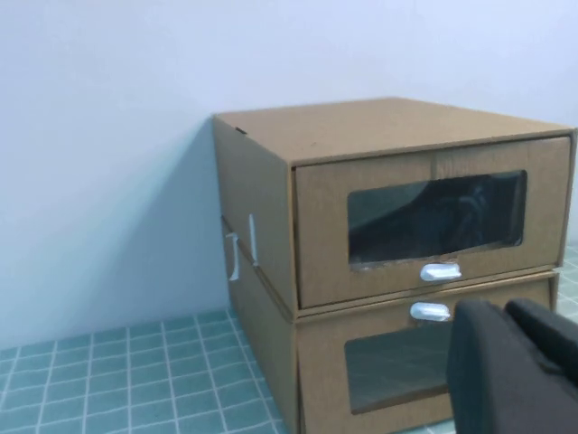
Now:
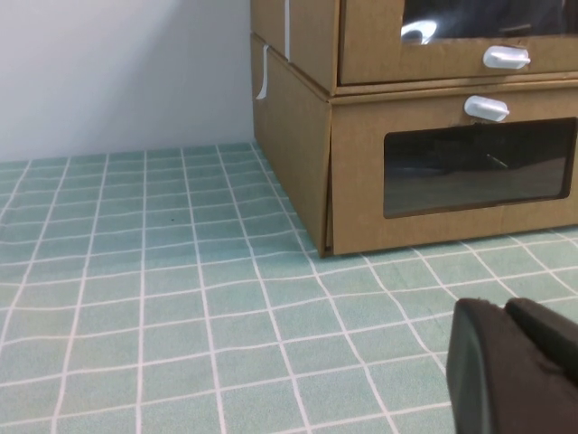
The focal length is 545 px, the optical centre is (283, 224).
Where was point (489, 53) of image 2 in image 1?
[425, 271]
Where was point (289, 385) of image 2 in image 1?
out of view
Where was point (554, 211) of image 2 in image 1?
hidden
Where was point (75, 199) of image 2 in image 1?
[63, 395]
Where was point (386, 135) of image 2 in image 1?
[346, 342]
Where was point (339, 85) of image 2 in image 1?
[300, 309]
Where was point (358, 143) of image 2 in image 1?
[322, 352]
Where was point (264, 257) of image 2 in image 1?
out of view
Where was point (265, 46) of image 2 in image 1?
[235, 237]
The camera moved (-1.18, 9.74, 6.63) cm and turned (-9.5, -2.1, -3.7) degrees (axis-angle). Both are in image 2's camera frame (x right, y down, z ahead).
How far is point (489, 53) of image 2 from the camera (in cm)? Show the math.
In image 1: (425, 271)
Lens distortion: small
Corrected for the turn = (425, 271) rotated by (9.5, 2.1, 3.7) degrees = (446, 190)
Shift in y = 190 - 53 = 137 px
Pixels from centre = 190 - 224 = -34 px
Depth = (focal length * move down - pixels from centre * move ahead) / shift = (545 * 9.74 - (-34) * 6.63) / 137 = (5308.3 - (-225.42)) / 137 = 5533.72 / 137 = 40.4 cm
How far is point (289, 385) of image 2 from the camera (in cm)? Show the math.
In image 1: out of view, so can't triangulate
Depth by eye ~ 34.0 cm
